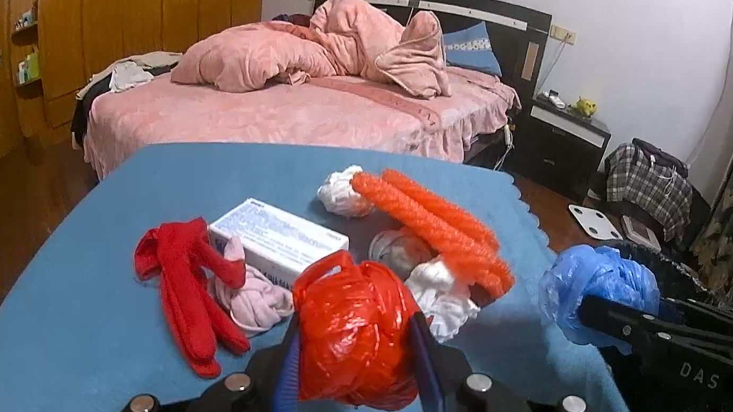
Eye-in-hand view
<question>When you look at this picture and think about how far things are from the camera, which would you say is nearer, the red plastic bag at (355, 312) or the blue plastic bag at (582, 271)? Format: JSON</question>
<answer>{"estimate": "red plastic bag"}</answer>
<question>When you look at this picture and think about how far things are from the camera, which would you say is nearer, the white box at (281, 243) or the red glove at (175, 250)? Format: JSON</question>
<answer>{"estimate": "red glove"}</answer>
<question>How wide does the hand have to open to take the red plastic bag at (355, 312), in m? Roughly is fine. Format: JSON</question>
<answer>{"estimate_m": 0.04}</answer>
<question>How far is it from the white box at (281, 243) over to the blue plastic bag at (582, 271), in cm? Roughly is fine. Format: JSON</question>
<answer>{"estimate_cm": 20}</answer>
